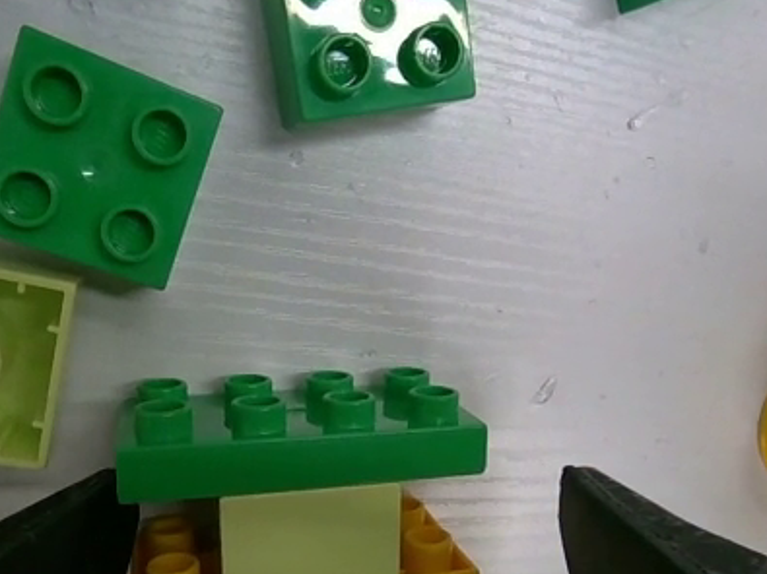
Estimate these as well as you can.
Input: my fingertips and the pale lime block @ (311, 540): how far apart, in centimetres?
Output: Around 2.3 cm, I'd say.
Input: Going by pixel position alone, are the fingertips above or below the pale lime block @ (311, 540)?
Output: In the frame, the fingertips are above the pale lime block @ (311, 540).
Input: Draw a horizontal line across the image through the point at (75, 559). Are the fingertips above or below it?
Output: In the image, the fingertips are above the point at (75, 559).
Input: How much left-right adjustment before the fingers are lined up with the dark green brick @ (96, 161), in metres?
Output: I'd say 0.037 m to the left.
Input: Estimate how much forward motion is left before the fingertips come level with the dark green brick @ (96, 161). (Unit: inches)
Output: 0.8 in more.
